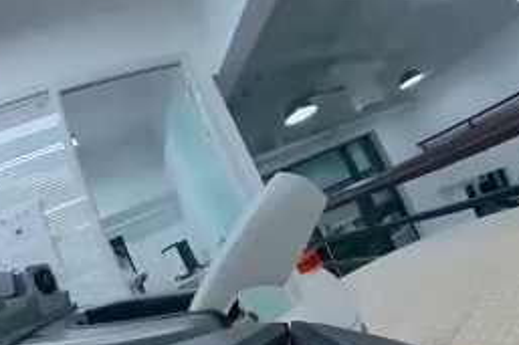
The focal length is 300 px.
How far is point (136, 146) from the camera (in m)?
2.180
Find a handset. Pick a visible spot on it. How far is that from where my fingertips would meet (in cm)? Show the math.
Where the fingertips would meet: pixel (269, 318), depth ≈ 10.7 cm
Handset: pixel (263, 237), depth ≈ 13.7 cm
Forward = object depth − fingertip depth = 13.7 − 10.7 = 3.0 cm
Right of the fingertips ≈ -0.4 cm
Down from the fingertips ≈ -2.5 cm
Total distance = √(forward² + right² + down²) = √(3.0² + (-0.4)² + (-2.5)²) = 3.9 cm
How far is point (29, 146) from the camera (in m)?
1.520
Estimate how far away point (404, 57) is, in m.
5.450
